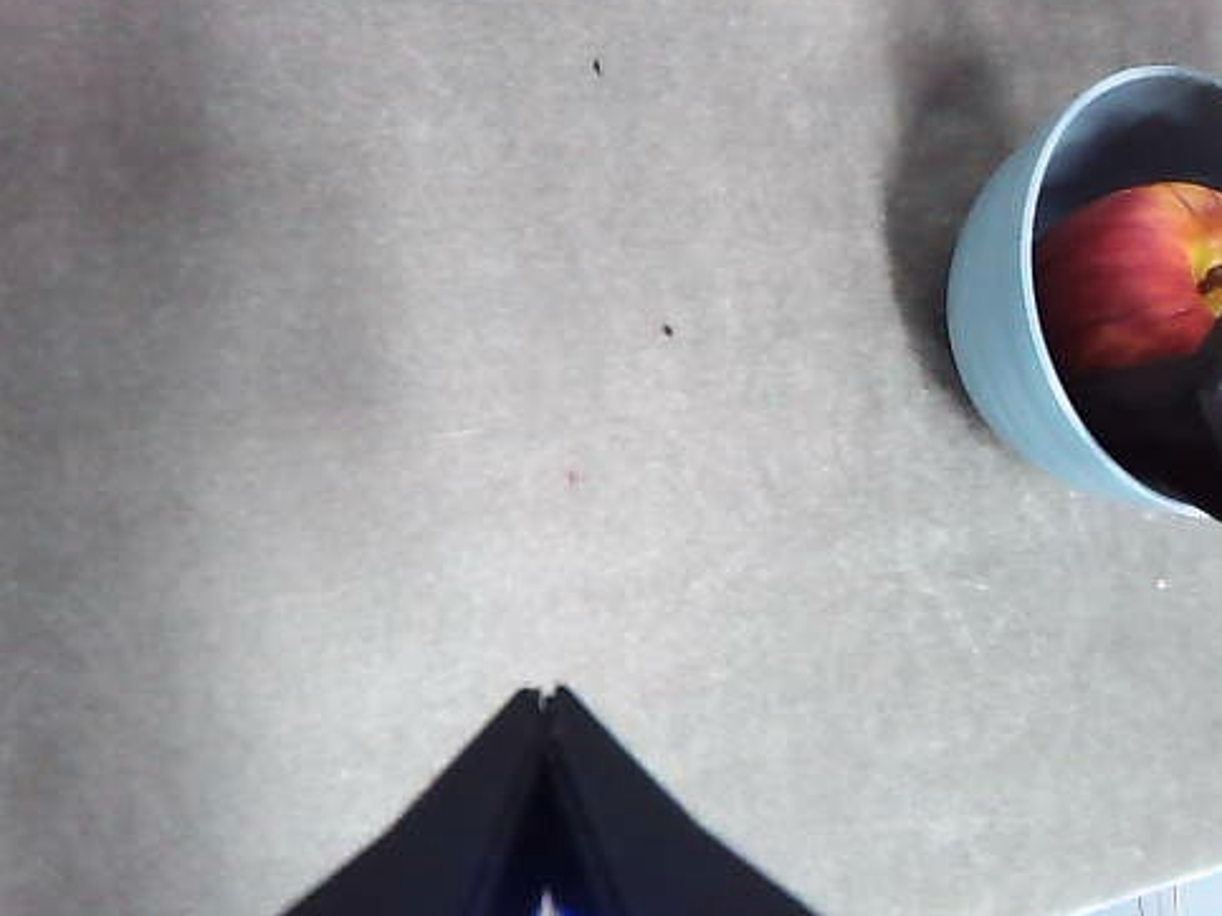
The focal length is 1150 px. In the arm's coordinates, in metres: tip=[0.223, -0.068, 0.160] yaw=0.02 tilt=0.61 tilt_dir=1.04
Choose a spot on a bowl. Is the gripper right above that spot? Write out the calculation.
Bowl: at (993, 315)
Going straight down, the gripper lands at: (324, 717)
Error right in the picture ≈ 0.158 m
Error up in the picture ≈ 0.098 m
Picture right, in the arm's axes = (cos(yaw), sin(yaw)) = (cos(0.02), sin(0.02)) = (1.000, 0.020)
Picture up, in the arm's axes = (-sin(yaw), cos(yaw)) = (-0.020, 1.000)
Move = error right × picture right + error up × picture up = 0.158 × (1.000, 0.020) + 0.098 × (-0.020, 1.000) = (0.156, 0.101) m
Target = tip + move = (0.223, -0.068) + (0.156, 0.101) = (0.379, 0.033) m
Distance to move = √(0.156² + 0.101²) = 0.186 m
Lined up (within 0.02 m)? 0.186 ≥ 0.02, so no
